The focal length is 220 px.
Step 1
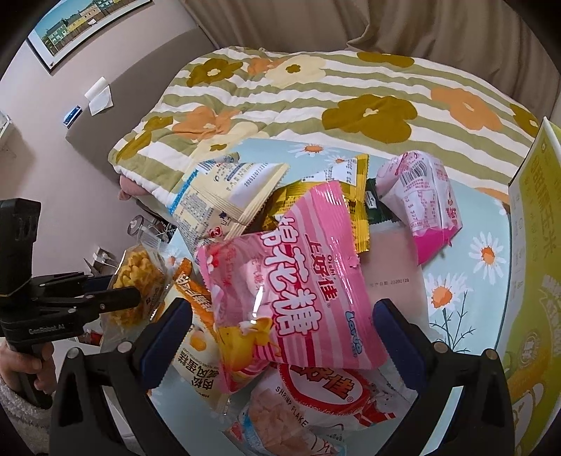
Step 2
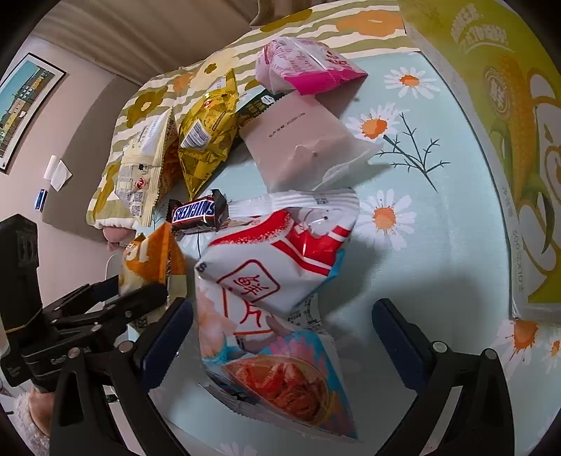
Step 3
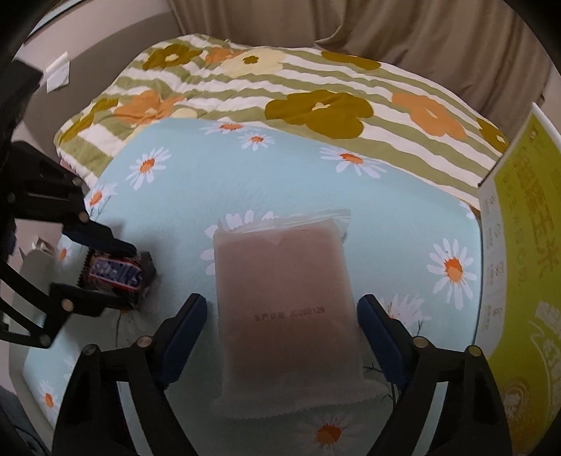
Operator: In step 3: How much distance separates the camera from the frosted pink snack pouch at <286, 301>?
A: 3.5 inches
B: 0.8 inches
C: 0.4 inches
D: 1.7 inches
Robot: A
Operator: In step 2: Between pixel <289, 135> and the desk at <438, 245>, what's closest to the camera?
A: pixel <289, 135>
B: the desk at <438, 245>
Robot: B
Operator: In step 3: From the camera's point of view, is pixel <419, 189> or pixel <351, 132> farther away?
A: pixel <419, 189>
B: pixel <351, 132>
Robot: B
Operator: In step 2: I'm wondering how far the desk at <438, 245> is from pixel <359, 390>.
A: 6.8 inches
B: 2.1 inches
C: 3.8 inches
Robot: C
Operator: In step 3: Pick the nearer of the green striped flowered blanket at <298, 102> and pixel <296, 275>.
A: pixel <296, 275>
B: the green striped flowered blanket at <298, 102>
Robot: A
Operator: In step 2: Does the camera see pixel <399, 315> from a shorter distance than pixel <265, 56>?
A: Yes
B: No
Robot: A
